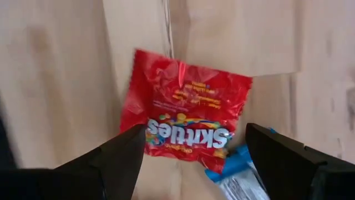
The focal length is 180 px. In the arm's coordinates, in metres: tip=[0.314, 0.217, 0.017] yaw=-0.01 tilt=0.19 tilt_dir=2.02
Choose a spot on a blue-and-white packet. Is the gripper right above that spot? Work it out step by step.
Blue-and-white packet: pixel (239, 166)
Spot straight below the gripper: (198, 124)
Error right in the picture: about 0.029 m
Error up in the picture: about -0.031 m
Picture right, in the arm's axes = (cos(yaw), sin(yaw)) = (cos(-0.01), sin(-0.01)) = (1.000, -0.010)
Picture up, in the arm's axes = (-sin(yaw), cos(yaw)) = (0.010, 1.000)
Move = error right * picture right + error up * picture up = 0.029 * (1.000, -0.010) + (-0.031) * (0.010, 1.000) = (0.029, -0.031) m
New position = tip + move = (0.314, 0.217) + (0.029, -0.031) = (0.343, 0.186) m
Length of the move = sqrt(0.029^2 + (-0.031)^2) = 0.042 m
Lined up (within 0.02 m)? 0.042 >= 0.02, so no
